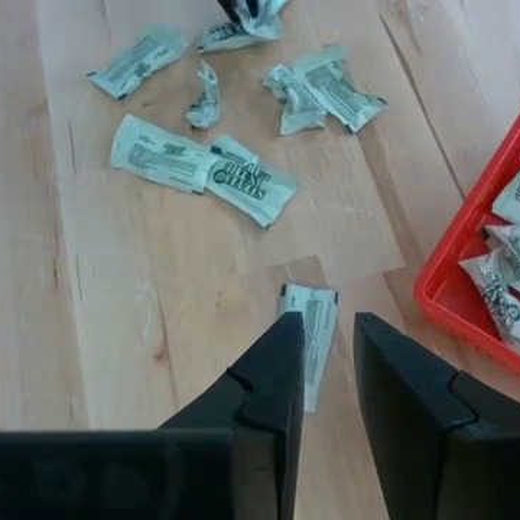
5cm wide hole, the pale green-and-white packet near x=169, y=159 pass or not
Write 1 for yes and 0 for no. 1
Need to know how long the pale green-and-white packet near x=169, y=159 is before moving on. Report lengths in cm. 6.2cm
